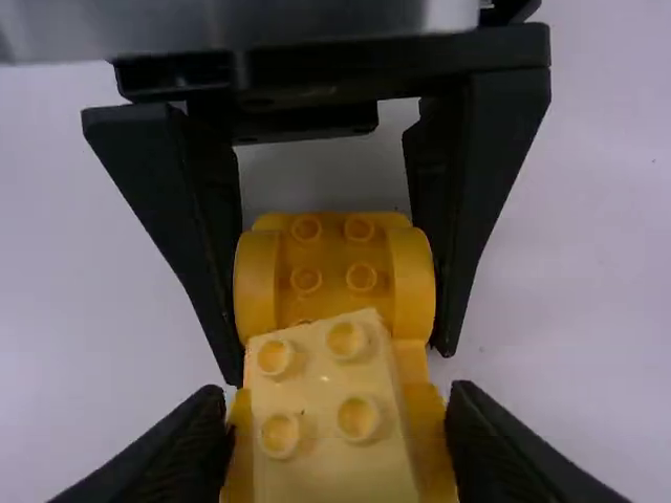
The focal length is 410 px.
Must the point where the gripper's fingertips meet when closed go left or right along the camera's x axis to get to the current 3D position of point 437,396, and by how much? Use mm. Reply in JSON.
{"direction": "right", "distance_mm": 23}

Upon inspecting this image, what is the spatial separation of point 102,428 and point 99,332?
0.03 m

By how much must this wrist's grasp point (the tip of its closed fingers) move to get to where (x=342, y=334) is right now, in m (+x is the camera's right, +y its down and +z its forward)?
(0.001, -0.017, 0.001)

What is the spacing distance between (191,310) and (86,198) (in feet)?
0.21

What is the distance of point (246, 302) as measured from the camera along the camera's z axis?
0.332 ft

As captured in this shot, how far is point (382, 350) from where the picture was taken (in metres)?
0.09

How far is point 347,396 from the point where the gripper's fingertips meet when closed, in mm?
9

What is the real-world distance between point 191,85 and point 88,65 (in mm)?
143

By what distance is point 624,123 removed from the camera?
0.17m

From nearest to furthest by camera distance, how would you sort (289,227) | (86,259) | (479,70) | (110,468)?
(110,468) < (479,70) < (289,227) < (86,259)

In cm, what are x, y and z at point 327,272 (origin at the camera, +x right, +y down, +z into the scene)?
(-0.2, 0.4, 10.6)

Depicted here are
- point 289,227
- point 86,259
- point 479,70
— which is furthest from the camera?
point 86,259

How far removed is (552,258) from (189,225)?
0.12m

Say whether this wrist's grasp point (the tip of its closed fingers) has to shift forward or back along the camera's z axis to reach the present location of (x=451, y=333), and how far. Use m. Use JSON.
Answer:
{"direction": "forward", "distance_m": 0.027}

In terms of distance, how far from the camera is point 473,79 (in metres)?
0.08

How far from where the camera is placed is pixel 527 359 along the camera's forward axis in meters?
0.13

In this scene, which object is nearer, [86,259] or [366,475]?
[366,475]

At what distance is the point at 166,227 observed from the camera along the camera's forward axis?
0.10 metres

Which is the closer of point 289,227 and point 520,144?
point 520,144

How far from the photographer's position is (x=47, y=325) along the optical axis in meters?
0.14

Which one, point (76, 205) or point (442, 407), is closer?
point (442, 407)

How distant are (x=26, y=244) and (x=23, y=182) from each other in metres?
0.03

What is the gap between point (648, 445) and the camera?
0.12 m

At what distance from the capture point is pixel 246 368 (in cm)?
9.9

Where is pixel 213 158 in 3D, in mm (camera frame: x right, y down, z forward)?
(-32, -25, 106)

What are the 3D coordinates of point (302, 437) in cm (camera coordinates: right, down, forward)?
(-0.7, 3.8, 8.6)

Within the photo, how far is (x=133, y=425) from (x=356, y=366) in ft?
0.26
